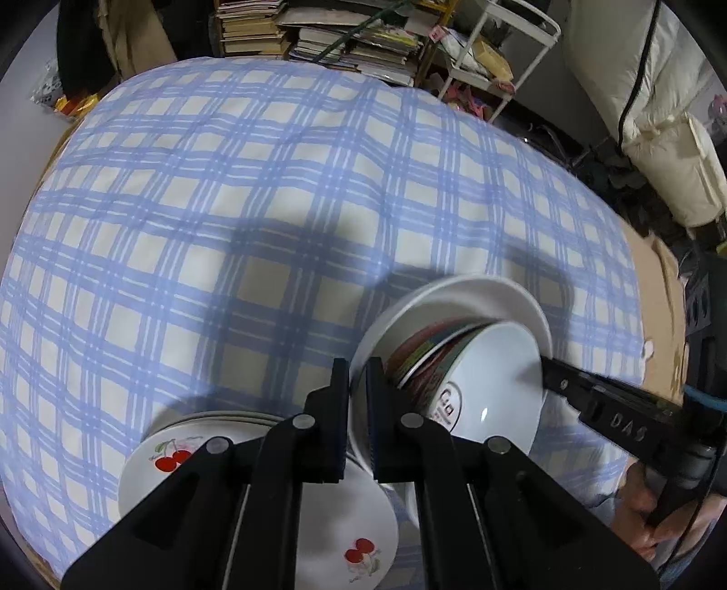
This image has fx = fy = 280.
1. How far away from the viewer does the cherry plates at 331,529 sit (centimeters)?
Estimated at 13.6 centimeters.
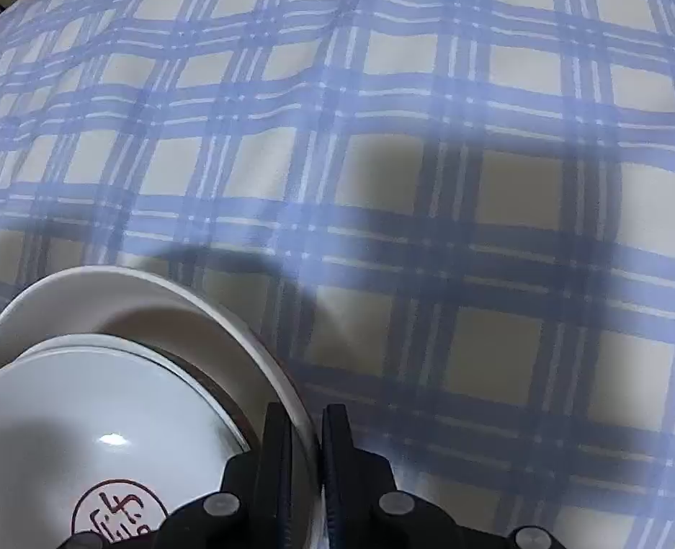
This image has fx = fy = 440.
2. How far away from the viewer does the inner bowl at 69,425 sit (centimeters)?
Estimated at 13.3 centimeters.
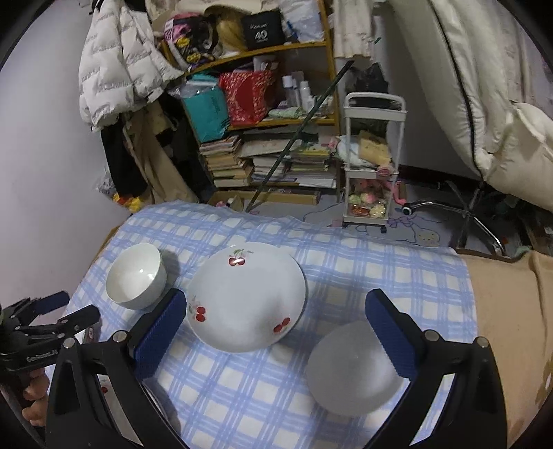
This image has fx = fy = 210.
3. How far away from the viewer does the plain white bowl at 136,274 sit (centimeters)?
Estimated at 36.4 centimeters.
